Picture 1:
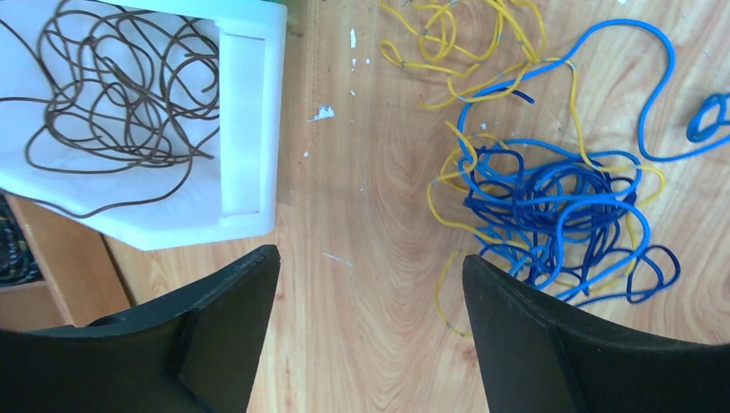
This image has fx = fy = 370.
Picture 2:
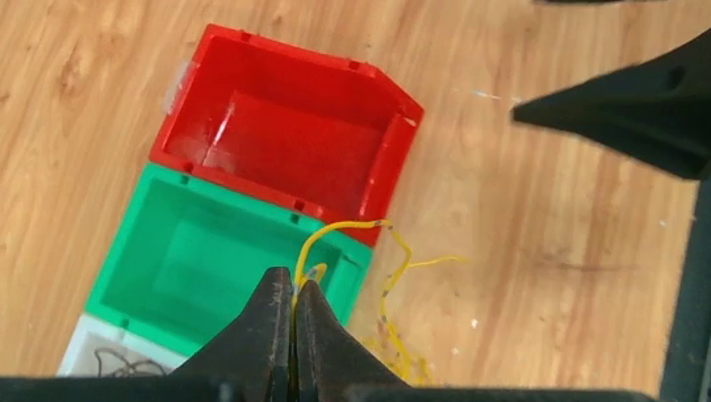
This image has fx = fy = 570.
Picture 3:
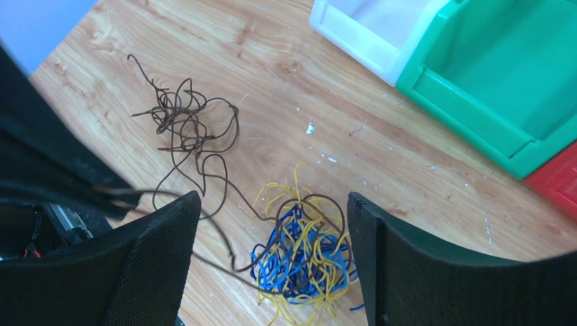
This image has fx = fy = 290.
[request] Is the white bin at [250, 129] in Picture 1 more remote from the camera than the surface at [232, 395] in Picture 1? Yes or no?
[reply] Yes
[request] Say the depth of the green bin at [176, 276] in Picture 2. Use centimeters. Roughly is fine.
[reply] 47
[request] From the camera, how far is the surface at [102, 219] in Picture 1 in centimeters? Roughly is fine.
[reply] 19
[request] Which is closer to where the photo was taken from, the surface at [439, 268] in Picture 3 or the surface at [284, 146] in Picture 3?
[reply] surface at [439, 268] in Picture 3
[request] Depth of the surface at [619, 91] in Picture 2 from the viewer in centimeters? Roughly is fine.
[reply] 22
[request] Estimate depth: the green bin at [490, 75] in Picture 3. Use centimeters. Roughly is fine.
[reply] 26
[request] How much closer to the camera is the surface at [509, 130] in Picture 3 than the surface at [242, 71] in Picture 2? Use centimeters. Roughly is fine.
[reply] 27
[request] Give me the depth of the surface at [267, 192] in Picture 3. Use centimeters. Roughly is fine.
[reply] 30
